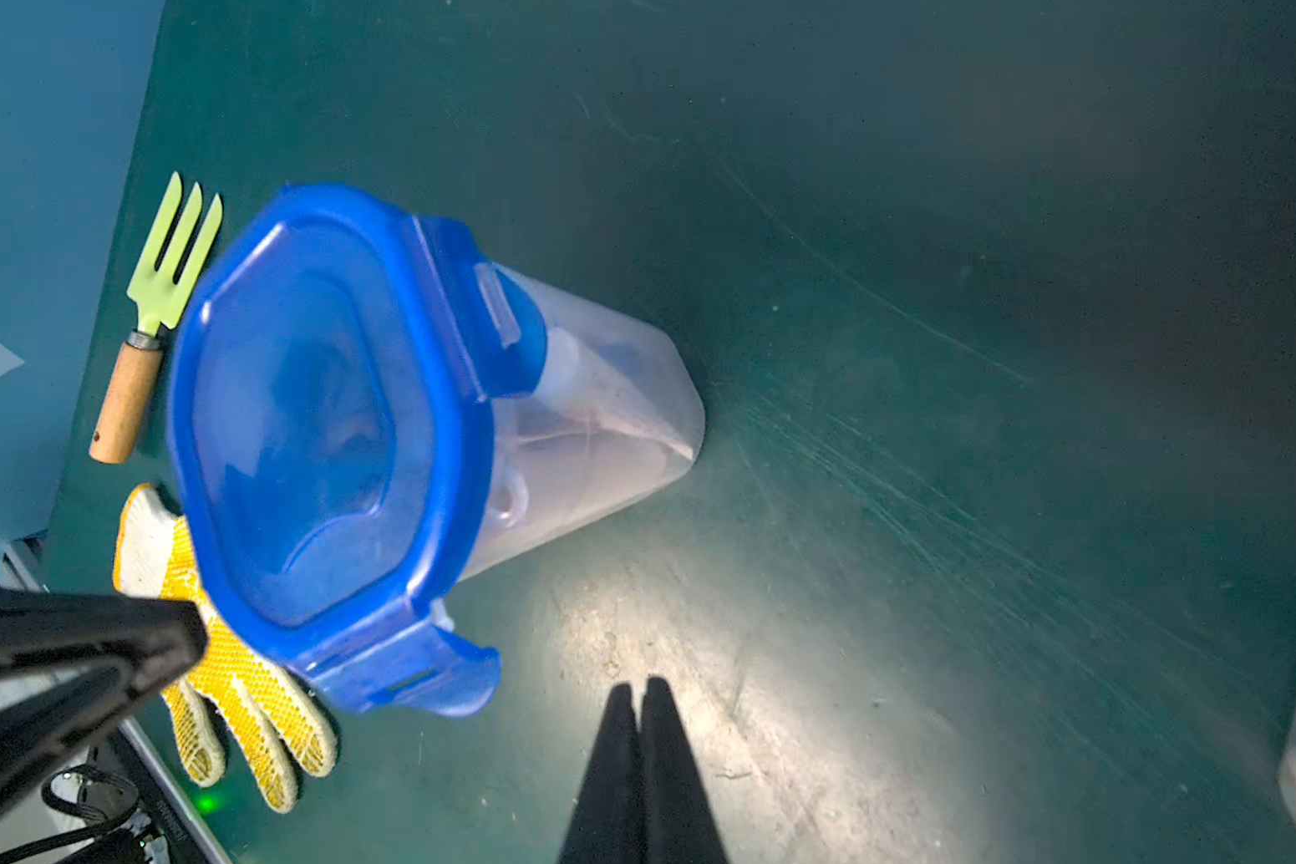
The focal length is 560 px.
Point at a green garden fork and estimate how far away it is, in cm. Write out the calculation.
Pixel: (160, 292)
Edge pixels: (94, 458), (200, 188)
Size in the image = sqrt((200 - 94)^2 + (458 - 188)^2) = 290 px
Real size ≈ 19.3 cm
Depth = focal length * real size / size in the image = 560 * 19.3 / 290 = 37.3 cm
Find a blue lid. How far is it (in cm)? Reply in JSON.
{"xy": [355, 340], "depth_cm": 11.1}
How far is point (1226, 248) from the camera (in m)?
0.159
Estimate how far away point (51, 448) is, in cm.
49.7
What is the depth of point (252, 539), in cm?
11.7
